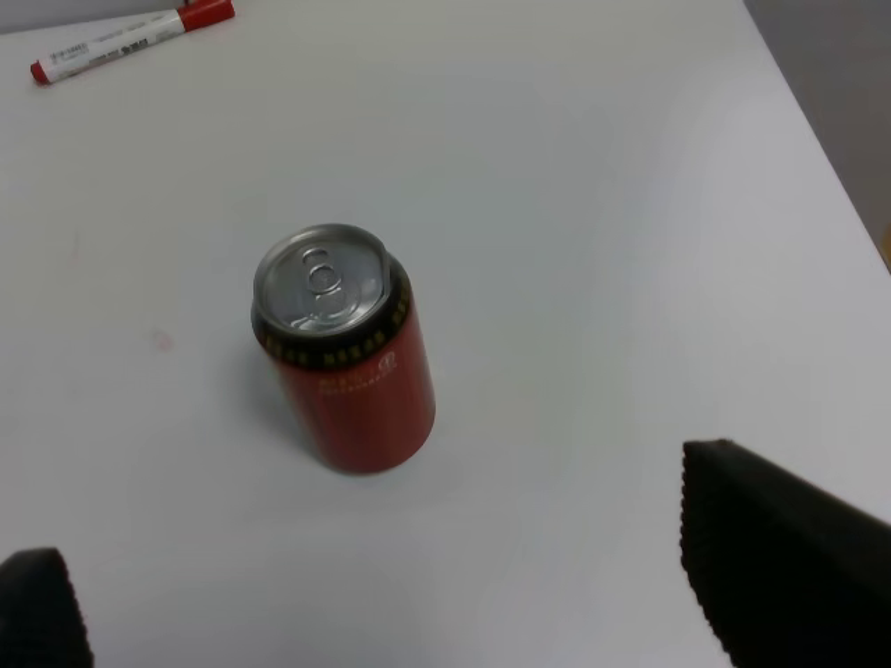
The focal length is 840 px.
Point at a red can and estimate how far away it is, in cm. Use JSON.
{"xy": [332, 313], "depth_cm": 27.5}
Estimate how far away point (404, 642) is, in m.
0.31
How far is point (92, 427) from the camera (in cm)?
38.2
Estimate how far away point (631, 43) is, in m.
0.53
